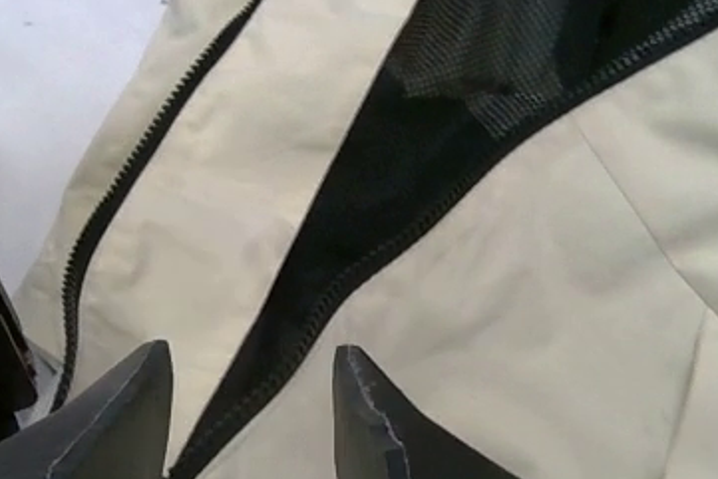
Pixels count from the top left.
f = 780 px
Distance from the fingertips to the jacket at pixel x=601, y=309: 16.8 centimeters.
